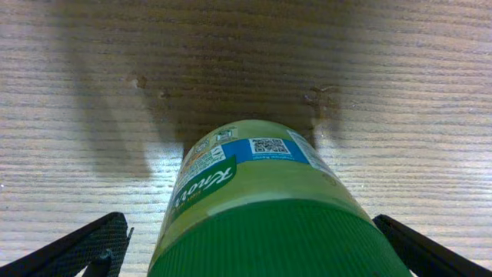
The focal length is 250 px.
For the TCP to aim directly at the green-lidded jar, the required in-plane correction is zero centimetres to the right and three centimetres up.
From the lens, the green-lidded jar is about five centimetres away.
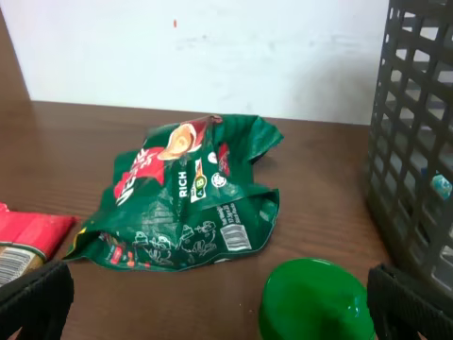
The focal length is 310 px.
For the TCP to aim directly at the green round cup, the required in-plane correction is six centimetres to the right and eight centimetres down.
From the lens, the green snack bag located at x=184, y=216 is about twenty-seven centimetres away.
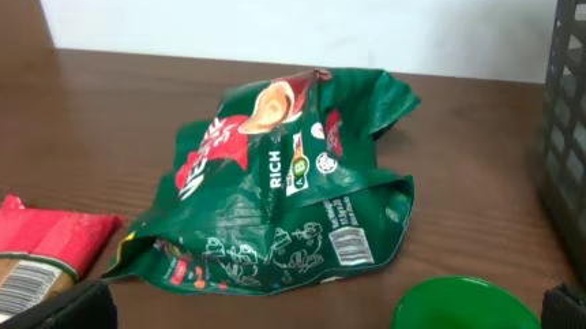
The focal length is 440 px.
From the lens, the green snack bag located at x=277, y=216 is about twenty-seven centimetres away.
